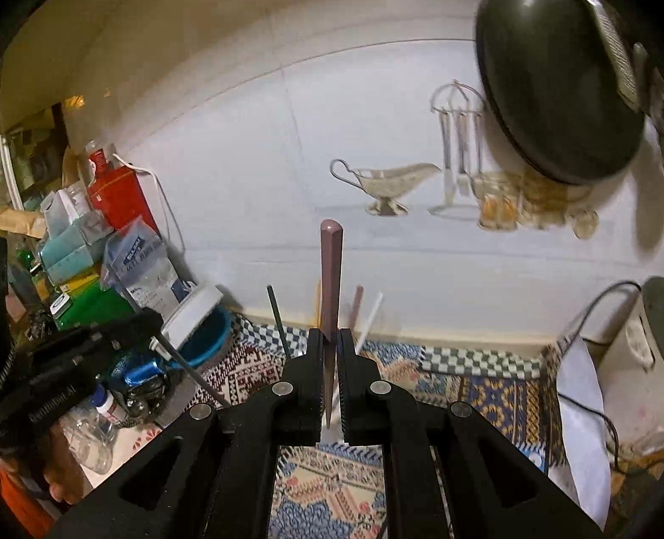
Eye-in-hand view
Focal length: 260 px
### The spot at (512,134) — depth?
~0.175 meters.

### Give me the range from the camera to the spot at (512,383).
~0.319 meters.

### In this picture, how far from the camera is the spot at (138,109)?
~0.324 meters.

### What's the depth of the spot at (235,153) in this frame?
~0.333 meters.

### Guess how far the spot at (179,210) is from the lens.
~0.444 meters.

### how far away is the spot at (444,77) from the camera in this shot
~0.195 meters.

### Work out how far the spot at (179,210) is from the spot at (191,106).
~0.215 meters.

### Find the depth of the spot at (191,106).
~0.301 meters.

